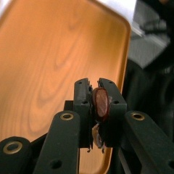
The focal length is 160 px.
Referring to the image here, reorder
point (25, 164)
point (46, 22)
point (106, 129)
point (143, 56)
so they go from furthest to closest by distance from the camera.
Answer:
point (143, 56), point (46, 22), point (106, 129), point (25, 164)

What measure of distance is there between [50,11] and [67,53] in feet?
0.331

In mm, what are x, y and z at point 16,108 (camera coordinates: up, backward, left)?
(-34, -245, 113)

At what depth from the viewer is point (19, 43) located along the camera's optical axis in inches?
10.90

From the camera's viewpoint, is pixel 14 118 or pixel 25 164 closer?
pixel 25 164

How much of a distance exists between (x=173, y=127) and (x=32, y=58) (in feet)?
1.013

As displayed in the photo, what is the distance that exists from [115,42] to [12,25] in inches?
9.03

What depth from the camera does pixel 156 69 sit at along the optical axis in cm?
51.9

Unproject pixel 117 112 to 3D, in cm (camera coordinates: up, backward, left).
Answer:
(-1.3, -8.1, -1.6)

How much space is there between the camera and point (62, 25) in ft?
1.080

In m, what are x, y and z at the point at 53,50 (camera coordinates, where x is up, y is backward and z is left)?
(0.071, -0.303, 0.066)

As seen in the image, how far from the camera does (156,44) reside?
162.6 cm

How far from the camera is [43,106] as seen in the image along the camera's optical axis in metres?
0.265

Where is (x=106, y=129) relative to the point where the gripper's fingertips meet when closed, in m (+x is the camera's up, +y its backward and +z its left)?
(-0.015, 0.030, -0.007)

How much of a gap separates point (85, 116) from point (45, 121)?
0.195 metres

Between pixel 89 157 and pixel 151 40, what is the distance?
5.179 ft

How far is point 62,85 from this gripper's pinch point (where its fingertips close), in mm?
185

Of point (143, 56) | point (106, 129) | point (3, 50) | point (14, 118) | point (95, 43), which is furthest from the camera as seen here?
point (143, 56)

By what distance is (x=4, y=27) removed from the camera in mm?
271

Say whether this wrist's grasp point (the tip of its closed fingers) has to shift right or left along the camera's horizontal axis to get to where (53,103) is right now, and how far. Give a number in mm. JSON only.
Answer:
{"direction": "left", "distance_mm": 63}

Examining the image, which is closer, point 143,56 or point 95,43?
point 95,43

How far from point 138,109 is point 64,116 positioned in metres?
0.337

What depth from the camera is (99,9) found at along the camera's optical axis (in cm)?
39.2

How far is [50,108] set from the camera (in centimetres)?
27.0

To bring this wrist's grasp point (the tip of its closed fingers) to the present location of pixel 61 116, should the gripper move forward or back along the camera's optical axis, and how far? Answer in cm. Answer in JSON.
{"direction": "back", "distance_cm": 4.1}

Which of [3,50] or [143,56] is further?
[143,56]

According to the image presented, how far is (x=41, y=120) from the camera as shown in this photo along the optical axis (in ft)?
0.844
